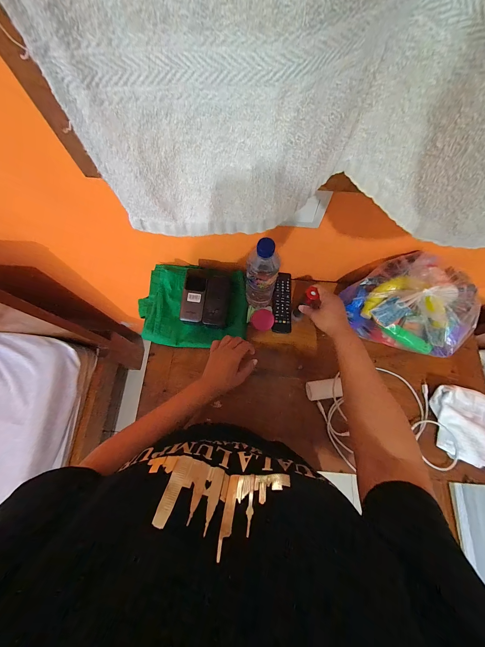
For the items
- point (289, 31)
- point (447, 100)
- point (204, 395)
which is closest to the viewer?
point (289, 31)

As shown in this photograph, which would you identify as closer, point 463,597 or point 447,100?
point 447,100

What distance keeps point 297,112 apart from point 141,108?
0.318 feet

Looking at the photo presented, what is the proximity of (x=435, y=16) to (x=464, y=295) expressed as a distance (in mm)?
486

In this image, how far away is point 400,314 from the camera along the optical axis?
0.476 meters

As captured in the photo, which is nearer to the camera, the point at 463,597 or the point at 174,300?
the point at 463,597

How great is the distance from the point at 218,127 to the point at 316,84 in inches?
2.43

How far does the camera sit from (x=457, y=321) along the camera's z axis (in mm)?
456

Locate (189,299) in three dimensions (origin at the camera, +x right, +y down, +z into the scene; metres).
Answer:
(-0.125, -0.056, 0.557)

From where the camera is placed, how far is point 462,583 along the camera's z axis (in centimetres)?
20.2

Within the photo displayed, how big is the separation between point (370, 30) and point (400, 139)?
9.2cm

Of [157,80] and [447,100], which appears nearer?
[157,80]

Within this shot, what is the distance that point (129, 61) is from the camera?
0.132 metres

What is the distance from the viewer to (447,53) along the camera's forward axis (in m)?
0.146

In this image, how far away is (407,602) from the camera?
0.742ft

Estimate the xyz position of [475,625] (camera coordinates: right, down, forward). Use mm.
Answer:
(184, 238, 187)

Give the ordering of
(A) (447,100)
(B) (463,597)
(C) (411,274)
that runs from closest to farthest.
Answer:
1. (A) (447,100)
2. (B) (463,597)
3. (C) (411,274)

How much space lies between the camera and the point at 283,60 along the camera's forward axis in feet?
0.394

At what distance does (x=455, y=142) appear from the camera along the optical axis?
17.0 cm

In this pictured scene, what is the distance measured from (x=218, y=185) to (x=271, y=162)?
0.048m

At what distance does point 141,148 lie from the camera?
0.165 metres

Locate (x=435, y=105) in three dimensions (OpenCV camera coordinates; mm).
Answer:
(135, -153, 166)

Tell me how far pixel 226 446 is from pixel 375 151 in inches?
13.34
